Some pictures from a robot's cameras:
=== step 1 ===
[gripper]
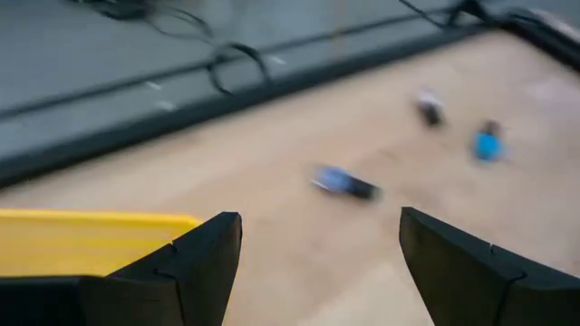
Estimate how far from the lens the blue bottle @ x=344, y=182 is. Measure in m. 0.28 m
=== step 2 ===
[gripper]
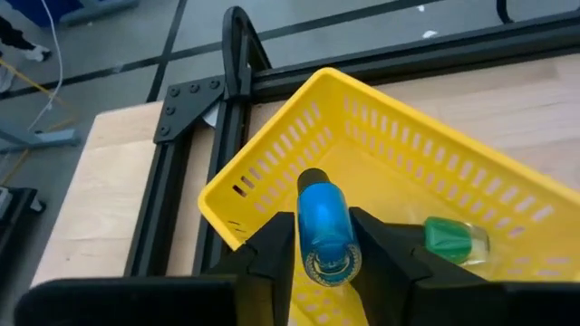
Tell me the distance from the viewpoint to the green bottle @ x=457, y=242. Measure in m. 0.16 m
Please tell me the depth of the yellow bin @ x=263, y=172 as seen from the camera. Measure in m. 0.19 m
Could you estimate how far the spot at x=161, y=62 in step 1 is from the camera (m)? 1.63 m
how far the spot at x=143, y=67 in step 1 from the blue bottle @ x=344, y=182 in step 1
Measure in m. 1.65 m
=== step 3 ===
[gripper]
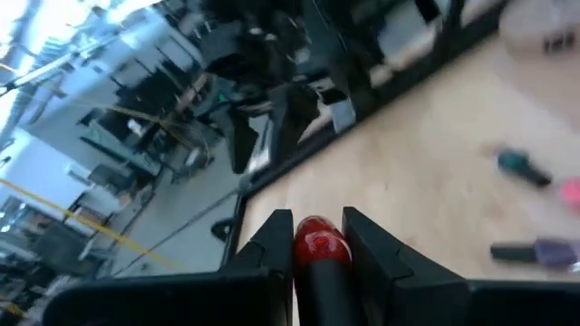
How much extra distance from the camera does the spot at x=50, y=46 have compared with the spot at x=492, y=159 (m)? 3.69 m
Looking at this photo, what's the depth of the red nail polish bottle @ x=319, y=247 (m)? 0.08 m
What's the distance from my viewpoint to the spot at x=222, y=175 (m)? 3.67 m
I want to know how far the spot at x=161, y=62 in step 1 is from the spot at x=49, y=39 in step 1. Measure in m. 0.61 m
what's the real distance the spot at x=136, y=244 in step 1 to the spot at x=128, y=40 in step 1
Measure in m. 1.87 m
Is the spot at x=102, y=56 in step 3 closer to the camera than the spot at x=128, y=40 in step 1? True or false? false
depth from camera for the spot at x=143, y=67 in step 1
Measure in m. 1.58 m
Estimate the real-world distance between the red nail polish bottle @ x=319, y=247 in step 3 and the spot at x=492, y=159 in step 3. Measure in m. 0.33 m
